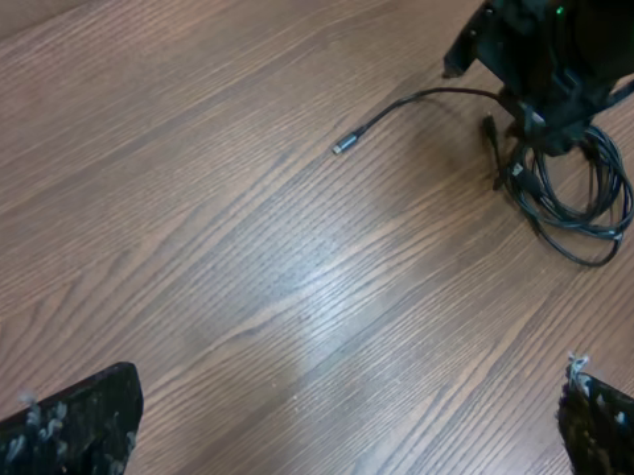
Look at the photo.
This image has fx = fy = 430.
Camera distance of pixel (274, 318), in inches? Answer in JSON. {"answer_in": 16.3}
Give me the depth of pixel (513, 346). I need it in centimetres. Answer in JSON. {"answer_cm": 42.0}
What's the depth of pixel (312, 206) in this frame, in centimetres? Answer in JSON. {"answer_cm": 44.2}
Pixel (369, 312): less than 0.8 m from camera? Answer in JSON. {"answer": true}
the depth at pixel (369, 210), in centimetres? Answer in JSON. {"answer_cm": 44.5}
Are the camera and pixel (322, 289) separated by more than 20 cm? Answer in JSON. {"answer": true}
